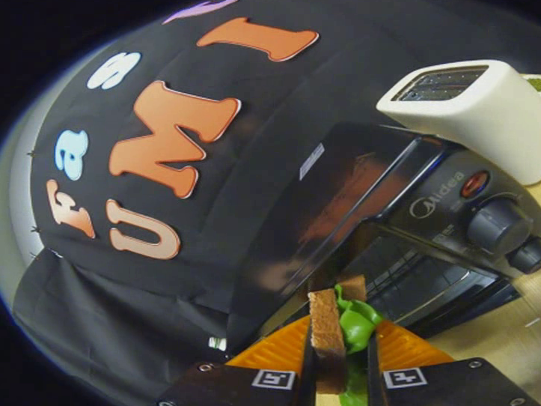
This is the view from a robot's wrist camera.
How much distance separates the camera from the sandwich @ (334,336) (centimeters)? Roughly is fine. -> 10 cm or so.
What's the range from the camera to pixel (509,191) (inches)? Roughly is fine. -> Approximately 3 in.
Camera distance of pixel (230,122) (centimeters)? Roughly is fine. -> Its depth is about 58 cm.
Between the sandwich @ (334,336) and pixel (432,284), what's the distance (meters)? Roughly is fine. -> It's about 0.18 m.
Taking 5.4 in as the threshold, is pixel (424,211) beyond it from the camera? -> nope
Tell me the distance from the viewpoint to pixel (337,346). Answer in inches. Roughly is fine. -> The depth is 4 in.
